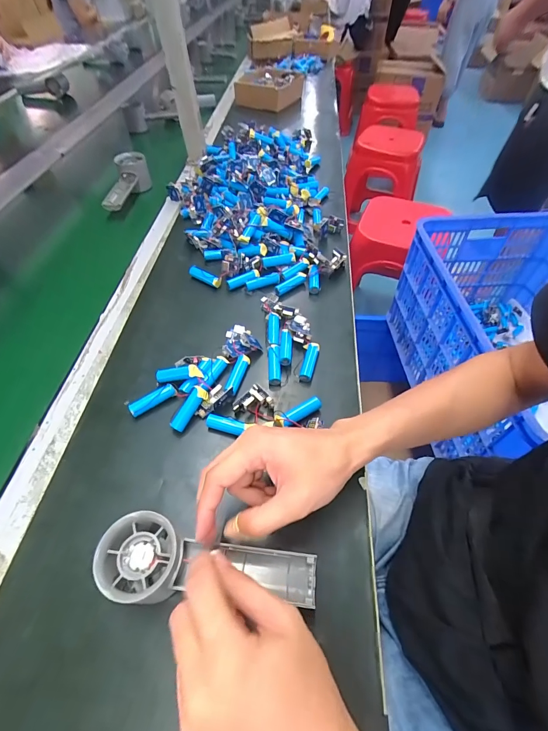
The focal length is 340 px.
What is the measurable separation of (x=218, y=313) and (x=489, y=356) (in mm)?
327

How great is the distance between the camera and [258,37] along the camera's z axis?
1273 millimetres

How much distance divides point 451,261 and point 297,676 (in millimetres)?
935

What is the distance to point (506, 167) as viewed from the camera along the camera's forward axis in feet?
4.021

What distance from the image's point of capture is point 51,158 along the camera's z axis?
77.6 cm

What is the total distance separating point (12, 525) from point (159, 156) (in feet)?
3.539

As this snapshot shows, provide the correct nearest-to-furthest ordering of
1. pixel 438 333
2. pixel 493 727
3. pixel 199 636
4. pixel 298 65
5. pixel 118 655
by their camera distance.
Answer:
pixel 199 636 < pixel 118 655 < pixel 493 727 < pixel 438 333 < pixel 298 65

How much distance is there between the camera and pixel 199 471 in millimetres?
335

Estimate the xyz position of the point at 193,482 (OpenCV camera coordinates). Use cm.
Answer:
(-7.9, 11.4, 32.9)

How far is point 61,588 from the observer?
0.276 metres

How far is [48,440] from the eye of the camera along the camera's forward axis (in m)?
0.348

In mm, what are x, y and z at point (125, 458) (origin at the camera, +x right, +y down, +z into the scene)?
(-150, 95, 342)

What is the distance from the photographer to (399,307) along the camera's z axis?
2.975ft

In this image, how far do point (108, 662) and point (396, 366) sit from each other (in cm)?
104.3

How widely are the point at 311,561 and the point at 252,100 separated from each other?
110.6 cm

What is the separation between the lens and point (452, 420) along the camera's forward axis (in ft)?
1.071

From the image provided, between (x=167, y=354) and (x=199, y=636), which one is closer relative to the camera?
(x=199, y=636)

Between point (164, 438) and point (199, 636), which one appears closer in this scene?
point (199, 636)

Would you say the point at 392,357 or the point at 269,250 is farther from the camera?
the point at 392,357

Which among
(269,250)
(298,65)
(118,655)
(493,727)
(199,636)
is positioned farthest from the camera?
(298,65)

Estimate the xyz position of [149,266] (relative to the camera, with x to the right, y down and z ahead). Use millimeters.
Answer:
(-192, -153, 520)

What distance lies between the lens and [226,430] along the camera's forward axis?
352mm

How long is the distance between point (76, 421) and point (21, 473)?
0.067 meters
